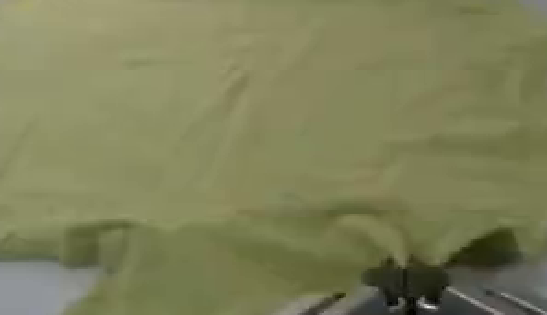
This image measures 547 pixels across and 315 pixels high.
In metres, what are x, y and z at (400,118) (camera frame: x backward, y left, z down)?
(-0.367, -0.078, -0.024)

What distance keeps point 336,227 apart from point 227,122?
0.129 m

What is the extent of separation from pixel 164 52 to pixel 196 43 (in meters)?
0.026

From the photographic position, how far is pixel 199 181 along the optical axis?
333 mm

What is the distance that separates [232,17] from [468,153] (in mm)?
285

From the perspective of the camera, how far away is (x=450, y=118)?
0.360 metres

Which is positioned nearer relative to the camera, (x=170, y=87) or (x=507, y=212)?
(x=507, y=212)

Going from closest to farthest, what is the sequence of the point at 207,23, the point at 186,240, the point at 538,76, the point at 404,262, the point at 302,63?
the point at 404,262 → the point at 186,240 → the point at 538,76 → the point at 302,63 → the point at 207,23

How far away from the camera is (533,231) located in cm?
26.6

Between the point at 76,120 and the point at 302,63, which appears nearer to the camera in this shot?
the point at 76,120

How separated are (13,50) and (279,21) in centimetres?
20.6

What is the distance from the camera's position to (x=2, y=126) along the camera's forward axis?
1.338 feet

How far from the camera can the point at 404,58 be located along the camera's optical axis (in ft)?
1.448

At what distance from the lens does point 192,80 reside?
0.441m

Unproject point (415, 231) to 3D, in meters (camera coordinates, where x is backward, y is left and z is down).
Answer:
(-0.273, -0.065, 0.034)

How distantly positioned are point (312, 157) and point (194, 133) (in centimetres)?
7.7

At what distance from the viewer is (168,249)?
0.282m

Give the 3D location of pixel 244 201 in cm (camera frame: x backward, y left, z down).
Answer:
(-31.4, 1.3, 2.2)

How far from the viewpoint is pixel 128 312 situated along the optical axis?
0.839 ft

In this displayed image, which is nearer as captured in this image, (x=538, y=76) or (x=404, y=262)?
(x=404, y=262)

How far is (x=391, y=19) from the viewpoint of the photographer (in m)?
0.512

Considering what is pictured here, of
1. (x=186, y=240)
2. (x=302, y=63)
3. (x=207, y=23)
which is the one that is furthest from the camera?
(x=207, y=23)

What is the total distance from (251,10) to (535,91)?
276 millimetres
